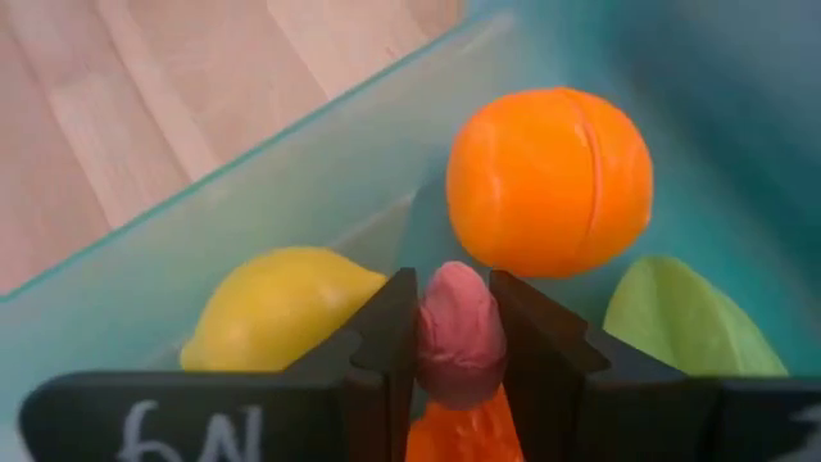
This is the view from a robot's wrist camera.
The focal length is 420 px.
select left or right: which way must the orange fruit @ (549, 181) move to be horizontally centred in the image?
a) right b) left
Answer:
b
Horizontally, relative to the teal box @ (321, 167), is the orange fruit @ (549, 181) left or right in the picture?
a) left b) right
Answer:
b
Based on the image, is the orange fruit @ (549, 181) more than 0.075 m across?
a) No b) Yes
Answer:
a
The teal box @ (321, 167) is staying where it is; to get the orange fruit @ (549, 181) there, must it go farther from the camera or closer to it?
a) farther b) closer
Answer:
a
